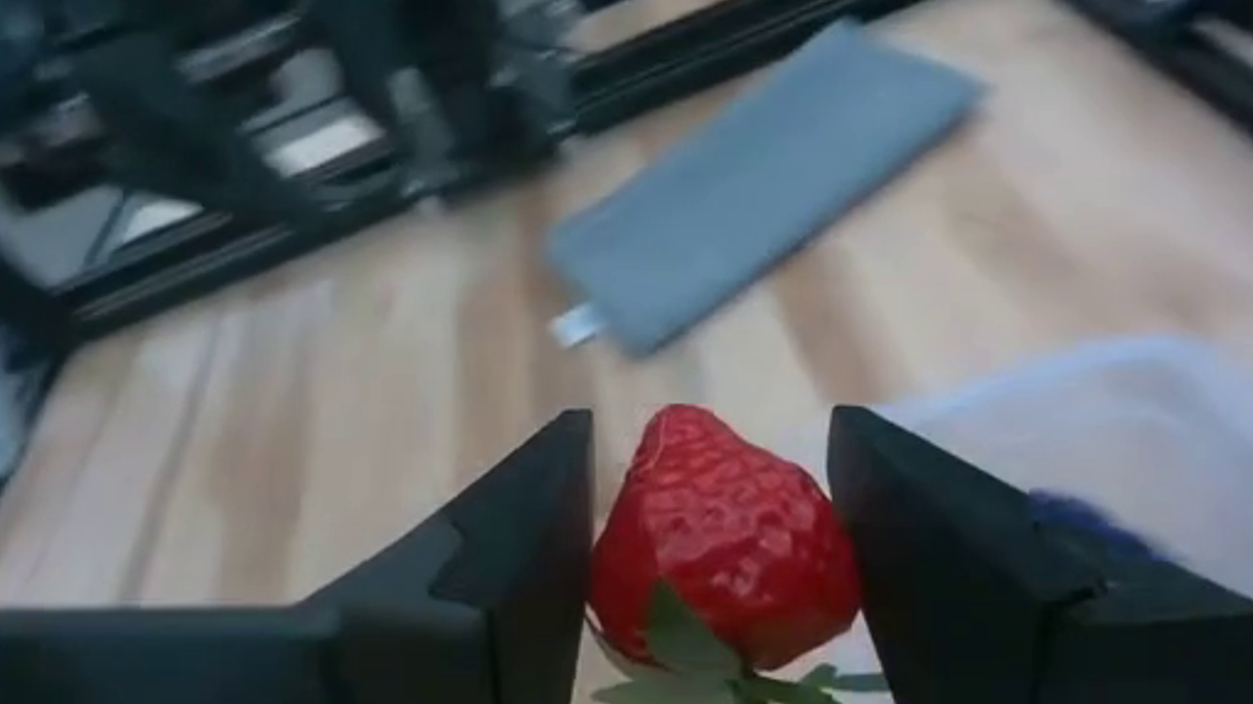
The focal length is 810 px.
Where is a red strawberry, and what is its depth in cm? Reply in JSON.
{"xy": [724, 528], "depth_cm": 9.0}
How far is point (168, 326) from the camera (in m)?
0.58
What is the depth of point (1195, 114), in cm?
38.5
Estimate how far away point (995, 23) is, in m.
0.49
